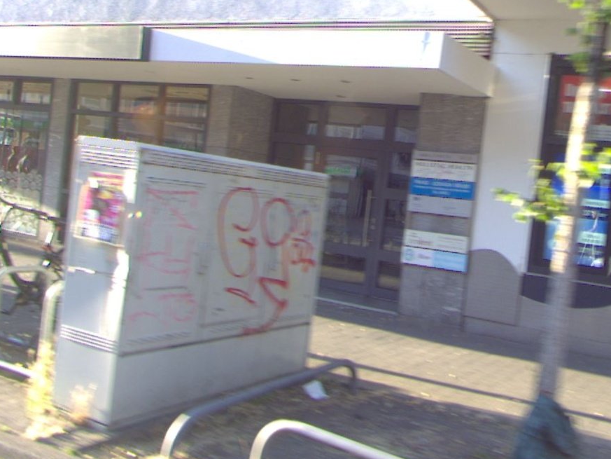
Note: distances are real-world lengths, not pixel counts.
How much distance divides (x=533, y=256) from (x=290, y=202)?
3.58 meters

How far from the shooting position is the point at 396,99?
9.18 meters

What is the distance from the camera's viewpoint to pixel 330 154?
34.2 feet

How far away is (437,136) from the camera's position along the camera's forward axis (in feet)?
27.6

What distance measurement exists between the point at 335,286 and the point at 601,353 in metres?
4.21

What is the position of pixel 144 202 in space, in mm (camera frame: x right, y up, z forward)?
(-922, 152, 4278)

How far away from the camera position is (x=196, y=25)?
1078cm

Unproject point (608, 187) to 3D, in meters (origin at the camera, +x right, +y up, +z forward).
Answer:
(3.38, 0.45, 7.29)

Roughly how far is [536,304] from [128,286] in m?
5.03

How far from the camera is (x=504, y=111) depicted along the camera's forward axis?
313 inches

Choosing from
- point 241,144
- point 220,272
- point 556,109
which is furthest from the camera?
point 241,144

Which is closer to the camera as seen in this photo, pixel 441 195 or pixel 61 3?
pixel 441 195

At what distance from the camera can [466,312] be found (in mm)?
8138

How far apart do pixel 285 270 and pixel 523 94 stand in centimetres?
399

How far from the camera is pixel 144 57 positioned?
904 cm

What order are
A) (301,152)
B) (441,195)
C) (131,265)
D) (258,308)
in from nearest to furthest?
(131,265), (258,308), (441,195), (301,152)

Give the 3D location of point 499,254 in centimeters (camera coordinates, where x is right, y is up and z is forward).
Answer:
(229, -28, 792)

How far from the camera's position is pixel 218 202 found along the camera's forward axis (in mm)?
4791

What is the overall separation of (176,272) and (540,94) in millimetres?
5038

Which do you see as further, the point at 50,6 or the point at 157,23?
the point at 50,6

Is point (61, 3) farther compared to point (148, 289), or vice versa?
point (61, 3)

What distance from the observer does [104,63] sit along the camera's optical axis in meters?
9.86

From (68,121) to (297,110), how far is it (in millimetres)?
3880
